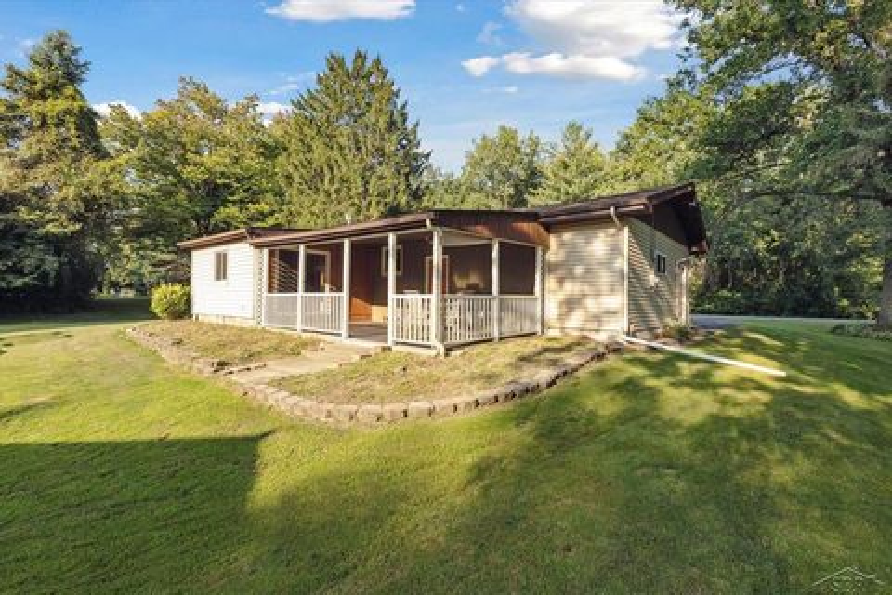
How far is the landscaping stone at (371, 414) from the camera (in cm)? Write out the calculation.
Opposite edges: (356, 414), (382, 414)
True span ≈ 34.8 cm
Apparent span = 382 − 356 = 26 px
Focal length ≈ 470 px
Depth = focal length × true span / apparent span = 470 × 34.8 / 26 = 629.1 cm
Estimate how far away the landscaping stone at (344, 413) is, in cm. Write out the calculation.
Opposite edges: (331, 413), (356, 413)
True span ≈ 34.1 cm
Apparent span = 356 − 331 = 25 px
Depth = focal length × true span / apparent span = 470 × 34.1 / 25 = 641.1 cm
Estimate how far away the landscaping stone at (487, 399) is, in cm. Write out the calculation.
Opposite edges: (475, 400), (498, 396)
True span ≈ 31.2 cm
Apparent span = √((498 − 475)² + (400 − 396)²) = 23 px
Depth = focal length × true span / apparent span = 470 × 31.2 / 23 = 637.6 cm
